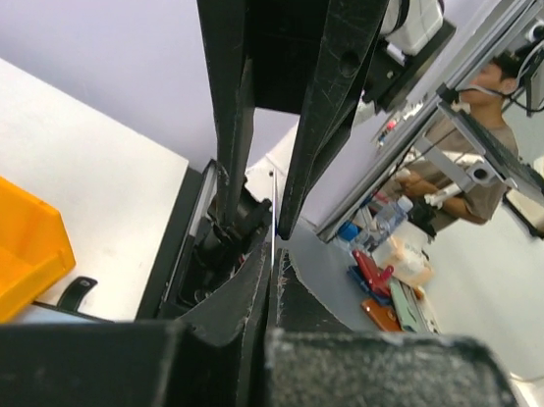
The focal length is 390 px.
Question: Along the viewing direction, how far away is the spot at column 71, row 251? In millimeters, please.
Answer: 413 mm

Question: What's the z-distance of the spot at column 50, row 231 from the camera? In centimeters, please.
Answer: 39.9 cm

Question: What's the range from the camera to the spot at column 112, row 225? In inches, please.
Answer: 21.3 in

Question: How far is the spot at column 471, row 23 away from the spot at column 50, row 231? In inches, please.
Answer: 31.2 in

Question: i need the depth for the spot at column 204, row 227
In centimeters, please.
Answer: 65.5 cm

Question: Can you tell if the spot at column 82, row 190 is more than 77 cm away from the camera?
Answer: No

